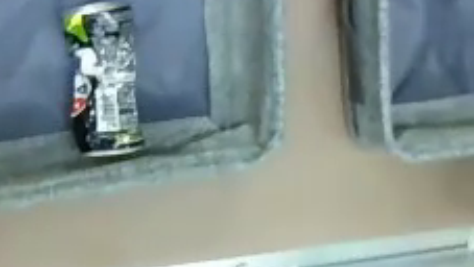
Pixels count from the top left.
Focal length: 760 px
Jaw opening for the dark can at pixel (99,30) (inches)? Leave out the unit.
1.8
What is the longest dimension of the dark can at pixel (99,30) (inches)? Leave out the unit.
4.3
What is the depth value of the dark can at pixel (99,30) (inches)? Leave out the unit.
20.9
